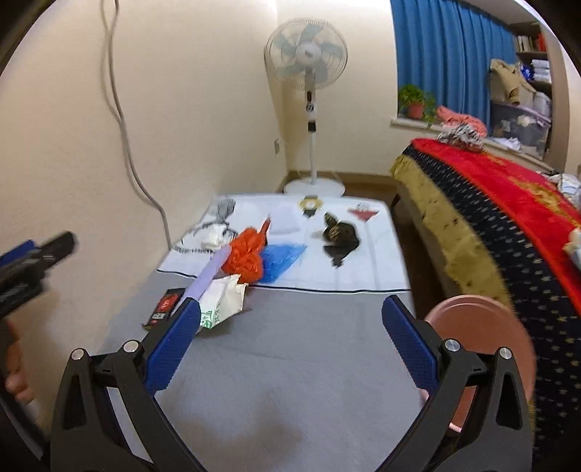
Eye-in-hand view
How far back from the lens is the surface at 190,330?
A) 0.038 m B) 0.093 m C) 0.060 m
B) 0.093 m
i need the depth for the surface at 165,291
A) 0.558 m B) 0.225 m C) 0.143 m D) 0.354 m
D) 0.354 m
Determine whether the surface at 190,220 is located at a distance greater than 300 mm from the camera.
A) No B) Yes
B) Yes
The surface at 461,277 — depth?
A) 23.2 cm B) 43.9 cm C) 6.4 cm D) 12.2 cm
B) 43.9 cm
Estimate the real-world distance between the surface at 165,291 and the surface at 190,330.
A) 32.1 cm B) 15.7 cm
A) 32.1 cm
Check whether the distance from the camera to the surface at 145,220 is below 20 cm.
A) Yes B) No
B) No
